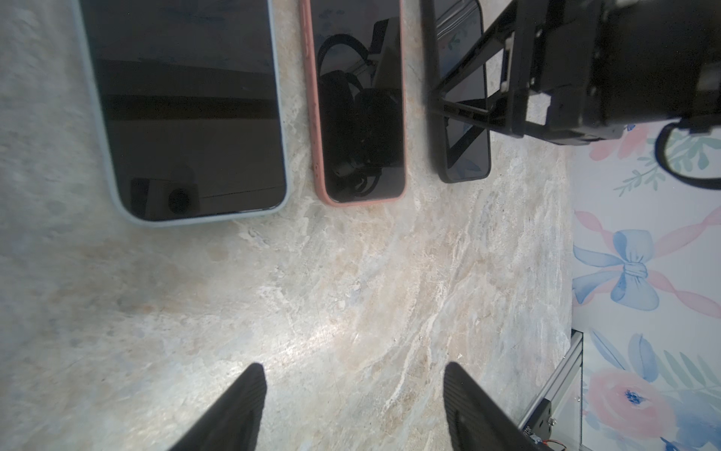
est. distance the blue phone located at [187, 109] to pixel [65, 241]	68 mm.
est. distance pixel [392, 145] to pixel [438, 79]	77 mm.
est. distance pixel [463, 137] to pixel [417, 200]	72 mm.
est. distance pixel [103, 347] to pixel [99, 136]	82 mm.
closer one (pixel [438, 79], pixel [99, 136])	Pixel [99, 136].
